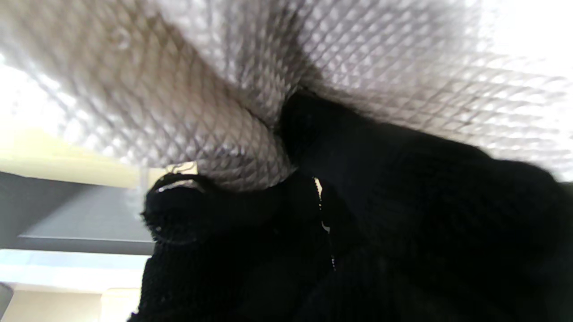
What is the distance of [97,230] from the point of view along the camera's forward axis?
0.475m

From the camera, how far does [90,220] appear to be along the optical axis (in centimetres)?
47.7

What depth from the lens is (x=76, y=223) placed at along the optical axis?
47.2 centimetres
